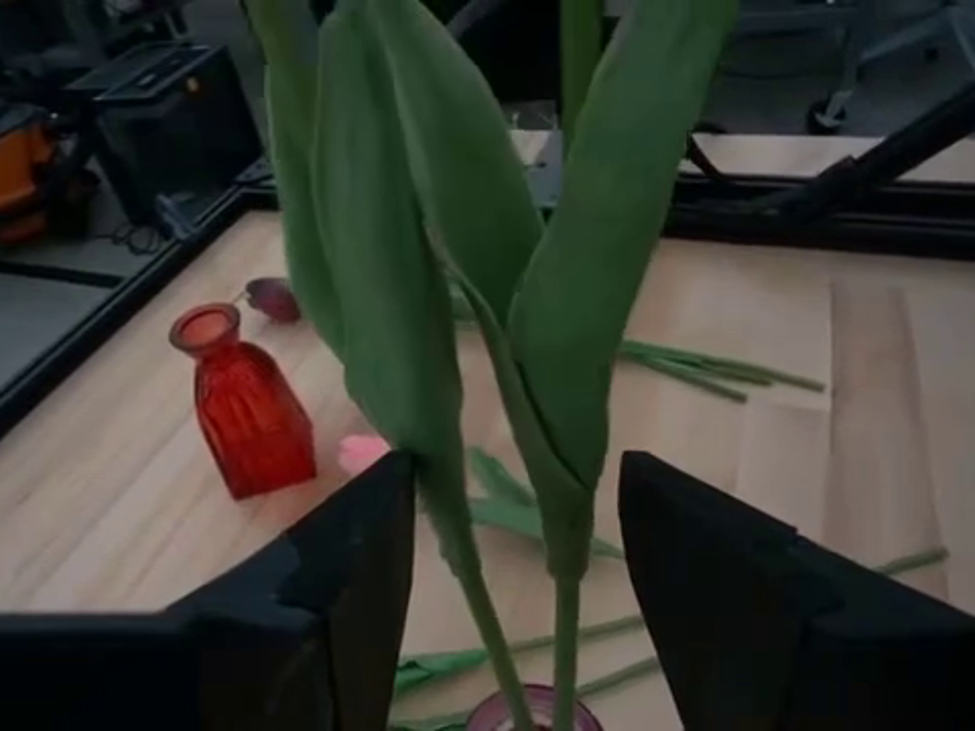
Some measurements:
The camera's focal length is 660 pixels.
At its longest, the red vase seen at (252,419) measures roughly 115 mm.
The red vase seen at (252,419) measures 51 mm across.
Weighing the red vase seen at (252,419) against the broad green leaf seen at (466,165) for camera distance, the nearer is the broad green leaf.
